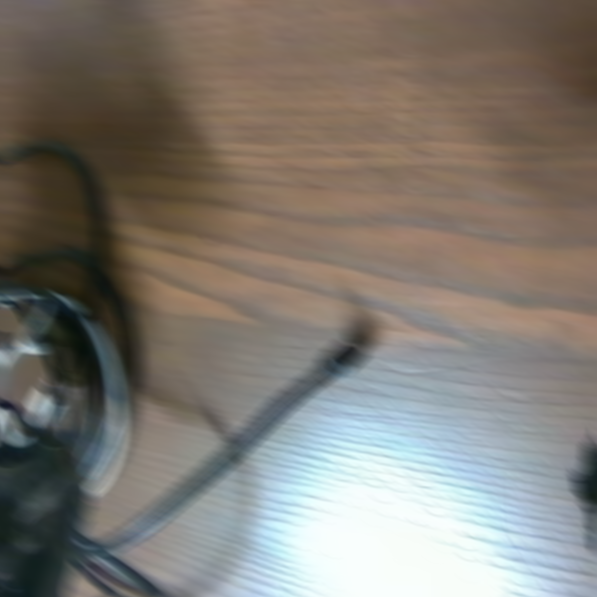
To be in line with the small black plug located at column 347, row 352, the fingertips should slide 0.012 m to the right.
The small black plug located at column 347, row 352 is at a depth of 0.254 m.
